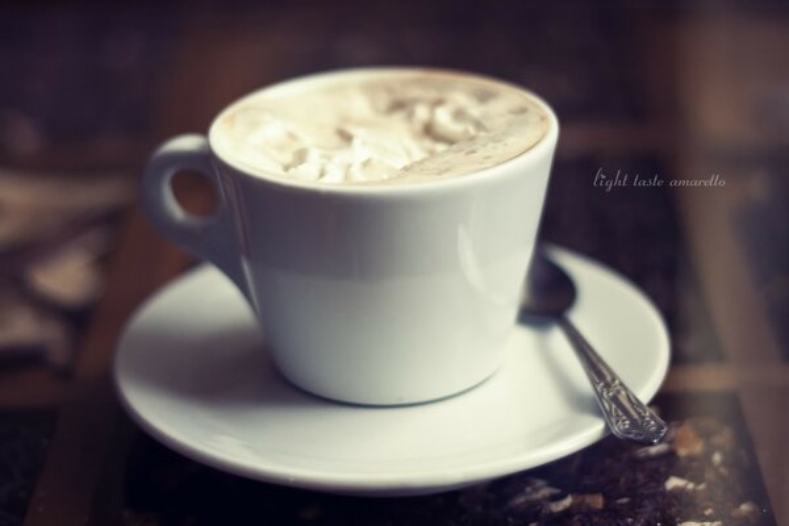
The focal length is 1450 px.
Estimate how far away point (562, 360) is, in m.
0.40
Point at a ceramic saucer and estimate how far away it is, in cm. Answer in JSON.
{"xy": [375, 446], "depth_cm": 35.9}
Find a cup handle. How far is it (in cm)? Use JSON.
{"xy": [183, 221], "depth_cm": 40.7}
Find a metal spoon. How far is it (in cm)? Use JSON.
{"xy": [602, 378], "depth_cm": 37.7}
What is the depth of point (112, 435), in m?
0.40
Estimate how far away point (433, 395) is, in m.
0.38
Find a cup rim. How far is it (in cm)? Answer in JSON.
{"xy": [392, 187], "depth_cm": 34.5}
